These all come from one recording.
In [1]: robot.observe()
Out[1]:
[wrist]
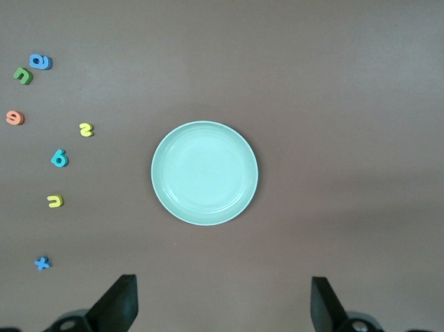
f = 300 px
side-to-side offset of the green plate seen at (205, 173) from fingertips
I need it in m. 0.06 m to the left
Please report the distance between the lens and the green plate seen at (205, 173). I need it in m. 0.57 m
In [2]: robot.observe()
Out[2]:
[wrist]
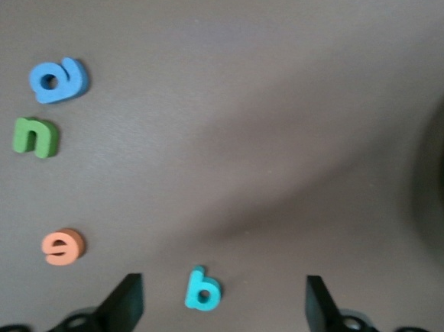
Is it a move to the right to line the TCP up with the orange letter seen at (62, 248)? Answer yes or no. No
